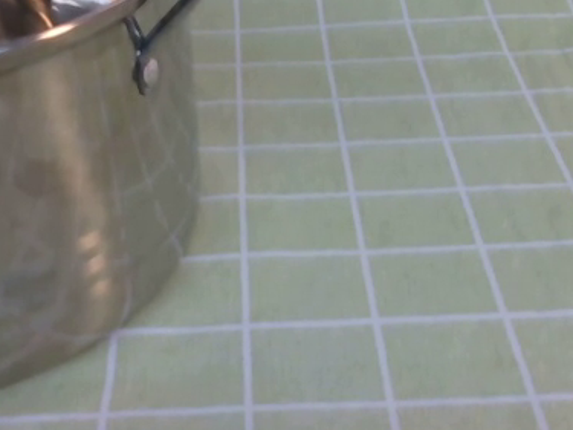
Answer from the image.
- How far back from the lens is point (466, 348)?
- It's roughly 34 cm from the lens.
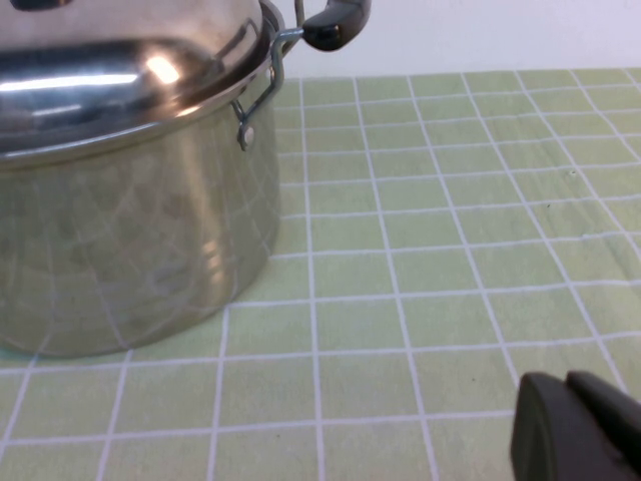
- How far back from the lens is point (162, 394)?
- It's roughly 30 cm from the lens.
